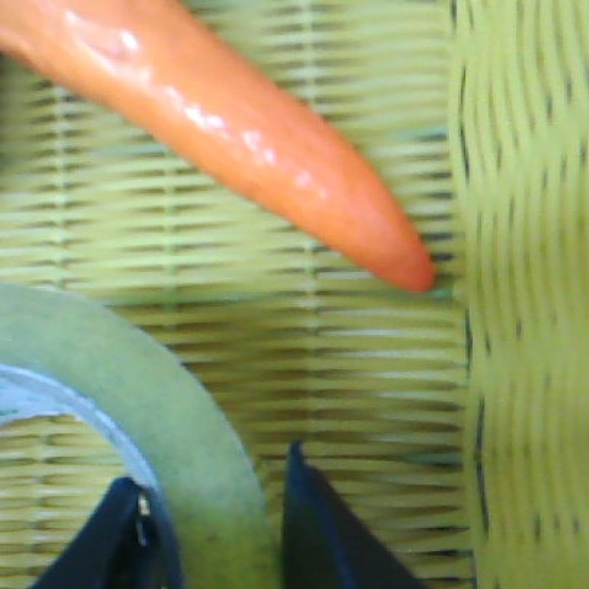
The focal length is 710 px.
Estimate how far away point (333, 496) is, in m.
0.102
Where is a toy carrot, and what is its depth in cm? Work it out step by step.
Pixel: (140, 57)
Edges: (188, 157), (246, 60)
Size in the image = √((246 - 188)² + (157 - 60)²) = 113 px
Actual size ≈ 2.7 cm
Depth = focal length · actual size / size in the image = 710 · 2.7 / 113 = 17.0 cm
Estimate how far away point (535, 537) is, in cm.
14.9
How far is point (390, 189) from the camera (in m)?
0.186
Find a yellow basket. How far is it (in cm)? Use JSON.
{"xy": [502, 450], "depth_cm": 16.2}
